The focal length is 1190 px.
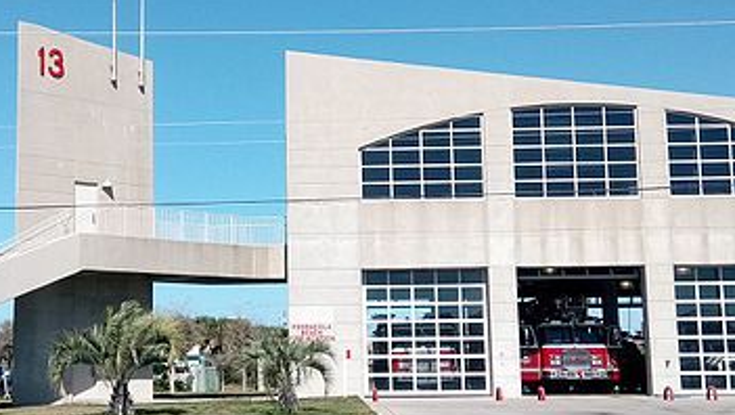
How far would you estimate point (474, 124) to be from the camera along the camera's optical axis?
43.1 meters

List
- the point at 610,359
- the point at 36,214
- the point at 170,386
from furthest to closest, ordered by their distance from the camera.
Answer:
the point at 170,386
the point at 610,359
the point at 36,214

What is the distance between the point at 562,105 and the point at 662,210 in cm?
506

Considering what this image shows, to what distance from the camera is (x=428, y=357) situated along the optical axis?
140ft

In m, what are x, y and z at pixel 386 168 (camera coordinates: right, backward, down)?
(0.65, -42.87, -1.39)

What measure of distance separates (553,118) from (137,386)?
17.6m

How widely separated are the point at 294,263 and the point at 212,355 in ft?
120

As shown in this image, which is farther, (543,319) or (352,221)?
(543,319)

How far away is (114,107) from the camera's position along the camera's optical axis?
40613 mm

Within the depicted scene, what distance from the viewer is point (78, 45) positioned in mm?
39172

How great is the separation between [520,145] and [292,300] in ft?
32.4

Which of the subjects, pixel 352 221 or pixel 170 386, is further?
pixel 170 386

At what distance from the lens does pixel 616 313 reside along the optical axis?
52834mm

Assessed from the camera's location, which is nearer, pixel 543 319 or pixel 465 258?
pixel 465 258

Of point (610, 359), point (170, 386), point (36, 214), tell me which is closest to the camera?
point (36, 214)

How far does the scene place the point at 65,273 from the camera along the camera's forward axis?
119 ft

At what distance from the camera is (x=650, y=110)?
43.1 metres

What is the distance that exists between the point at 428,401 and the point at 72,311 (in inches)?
484

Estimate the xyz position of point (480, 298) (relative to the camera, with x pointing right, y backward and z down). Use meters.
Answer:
(3.97, -42.71, 3.22)

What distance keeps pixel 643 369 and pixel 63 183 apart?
2240 cm

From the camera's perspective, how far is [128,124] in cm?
4122

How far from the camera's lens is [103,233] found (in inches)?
1484

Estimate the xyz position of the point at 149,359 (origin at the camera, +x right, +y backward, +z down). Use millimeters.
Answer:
(-5741, -31105, 4003)
